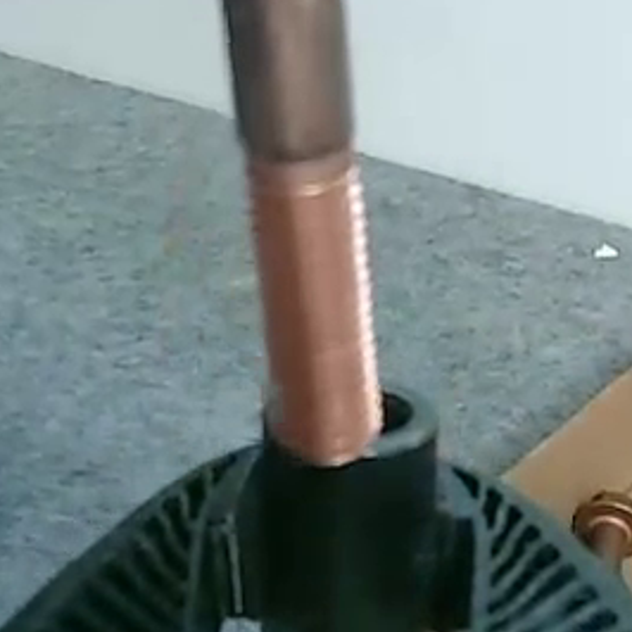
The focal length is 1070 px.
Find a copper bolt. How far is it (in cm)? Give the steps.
Position in the image: (611, 531)
Opposite edges: (591, 497), (631, 556)
Size in the image = √((631 - 591)² + (556 - 497)²) = 71 px
Real size ≈ 1.9 cm
Depth = focal length · real size / size in the image = 1070 · 1.9 / 71 = 28.6 cm
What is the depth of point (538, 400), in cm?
37.6
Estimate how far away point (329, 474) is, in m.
0.102
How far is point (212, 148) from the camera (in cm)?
55.5
